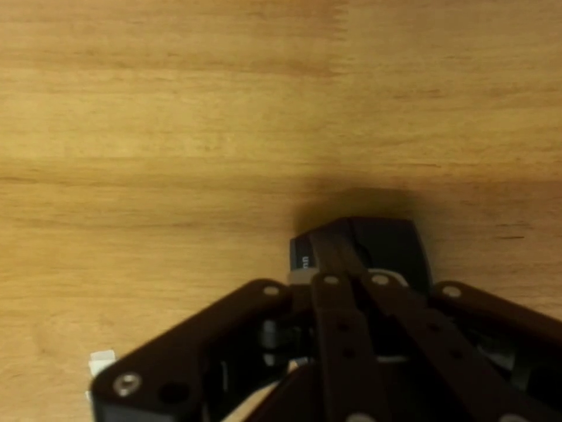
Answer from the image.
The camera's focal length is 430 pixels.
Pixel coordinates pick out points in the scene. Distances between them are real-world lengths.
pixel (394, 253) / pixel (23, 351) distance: 0.19m
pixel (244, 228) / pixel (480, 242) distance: 0.11m
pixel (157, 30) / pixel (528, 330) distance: 0.16m
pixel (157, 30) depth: 0.17m
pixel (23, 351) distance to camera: 0.21m
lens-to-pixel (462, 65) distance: 0.18m
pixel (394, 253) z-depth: 0.18m
